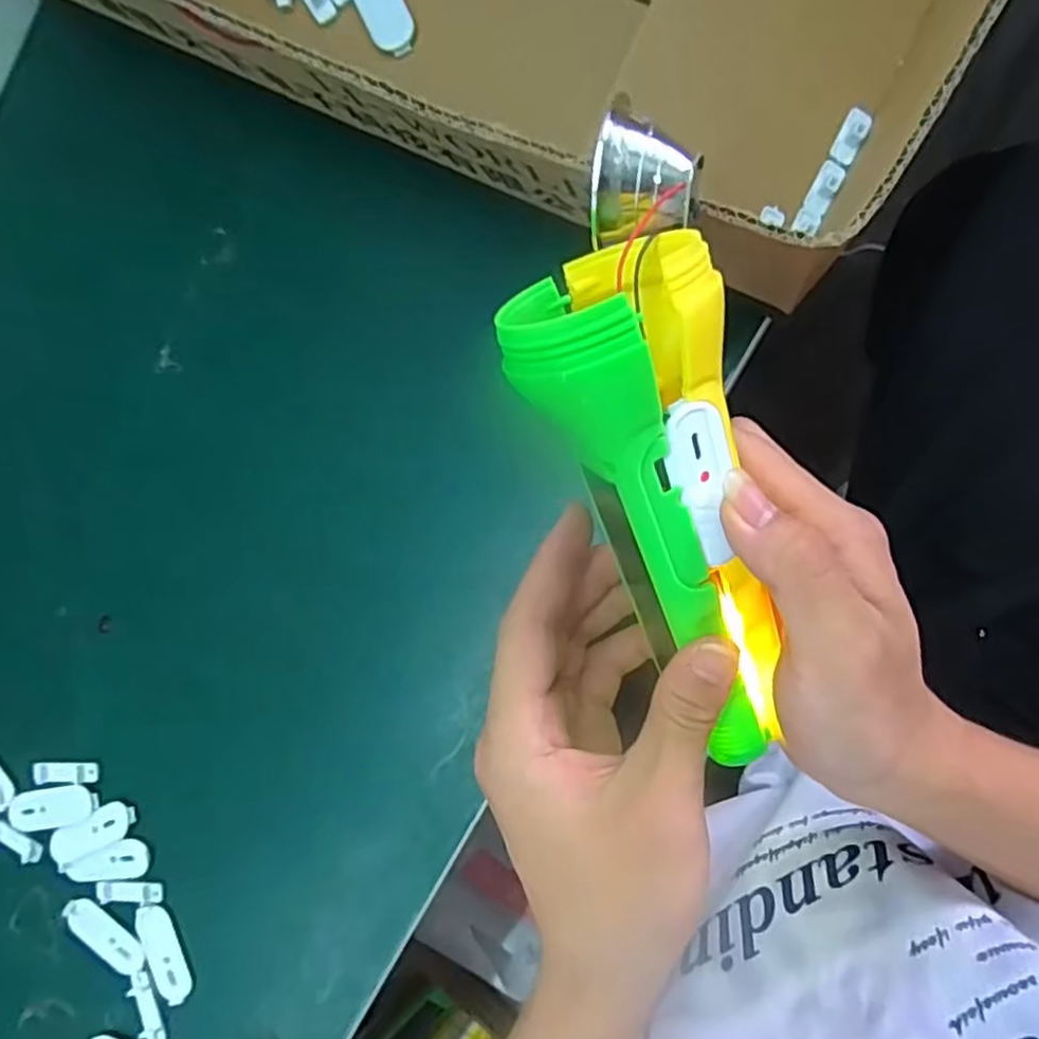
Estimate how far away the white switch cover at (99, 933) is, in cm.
37.2
